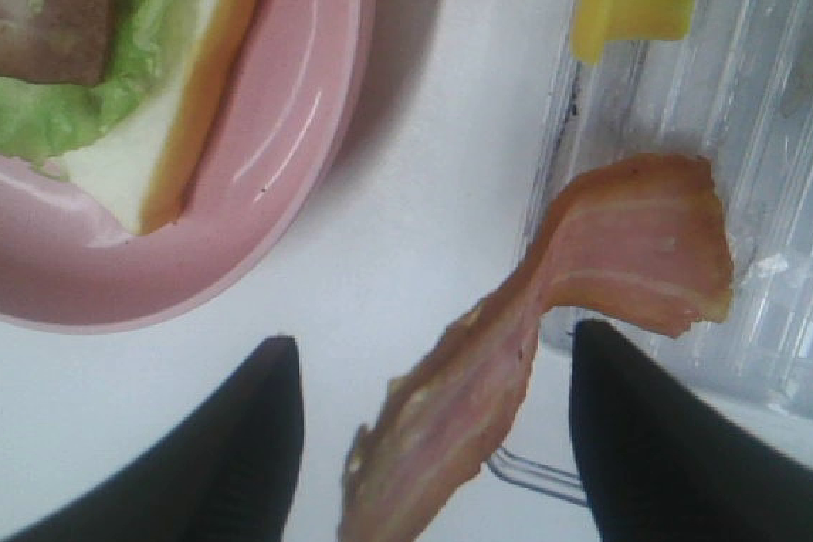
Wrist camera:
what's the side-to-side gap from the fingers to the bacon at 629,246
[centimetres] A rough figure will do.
5 cm to the right
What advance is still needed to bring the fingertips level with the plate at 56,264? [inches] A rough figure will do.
Approx. 4 in
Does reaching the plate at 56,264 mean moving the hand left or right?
Left
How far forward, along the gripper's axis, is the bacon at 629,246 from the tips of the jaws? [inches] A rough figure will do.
Approx. 2 in
